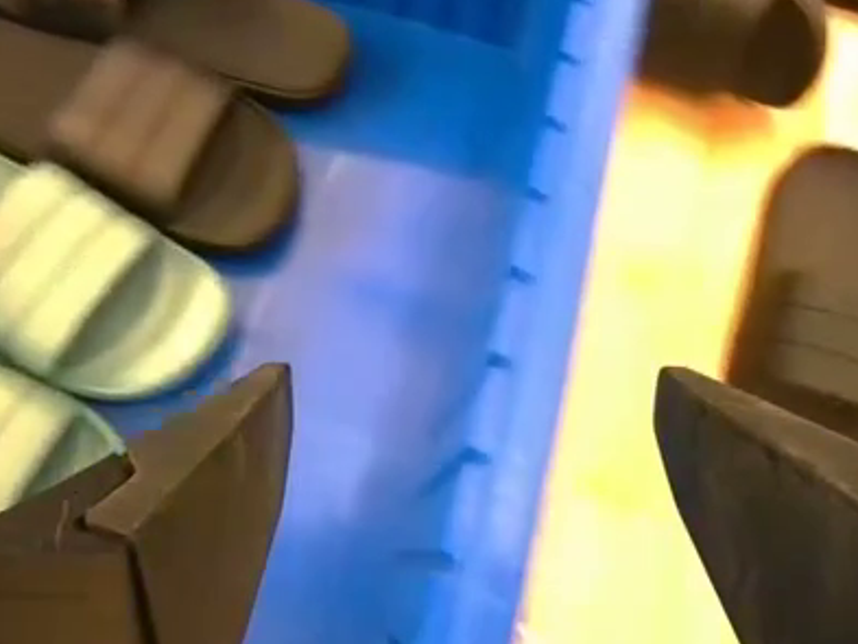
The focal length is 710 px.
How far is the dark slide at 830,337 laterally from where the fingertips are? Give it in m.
right by 0.22 meters
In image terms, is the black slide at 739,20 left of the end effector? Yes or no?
no
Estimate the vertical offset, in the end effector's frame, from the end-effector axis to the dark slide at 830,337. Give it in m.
down by 0.11 meters
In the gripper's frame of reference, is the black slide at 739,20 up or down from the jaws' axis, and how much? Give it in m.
up by 0.05 meters
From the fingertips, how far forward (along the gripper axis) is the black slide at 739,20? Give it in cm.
approximately 38 centimeters
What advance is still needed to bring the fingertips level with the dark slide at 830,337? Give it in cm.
approximately 26 centimeters
